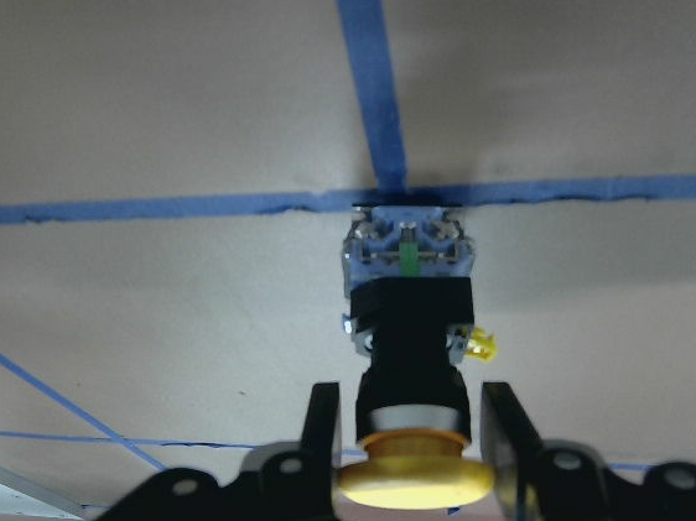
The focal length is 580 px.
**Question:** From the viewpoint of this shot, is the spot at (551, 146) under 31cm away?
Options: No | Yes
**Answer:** Yes

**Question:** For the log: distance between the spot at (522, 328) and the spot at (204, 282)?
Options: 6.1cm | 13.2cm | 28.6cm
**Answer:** 13.2cm

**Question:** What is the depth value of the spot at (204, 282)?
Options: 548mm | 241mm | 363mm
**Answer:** 241mm

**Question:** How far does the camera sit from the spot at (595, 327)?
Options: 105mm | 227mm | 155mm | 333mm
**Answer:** 227mm

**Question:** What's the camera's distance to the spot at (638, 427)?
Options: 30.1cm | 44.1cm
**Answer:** 30.1cm

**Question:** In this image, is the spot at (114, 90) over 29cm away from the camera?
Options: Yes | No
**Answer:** No

